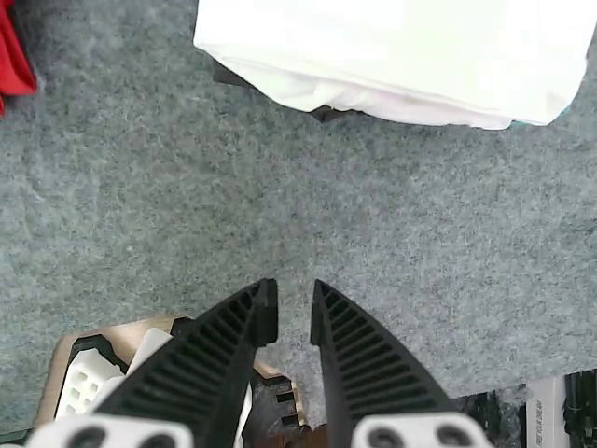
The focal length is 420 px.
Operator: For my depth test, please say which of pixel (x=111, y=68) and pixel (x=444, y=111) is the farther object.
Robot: Pixel (x=111, y=68).
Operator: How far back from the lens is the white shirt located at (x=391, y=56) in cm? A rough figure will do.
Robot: 15 cm.
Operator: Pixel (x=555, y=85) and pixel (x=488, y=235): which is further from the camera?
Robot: Pixel (x=488, y=235).
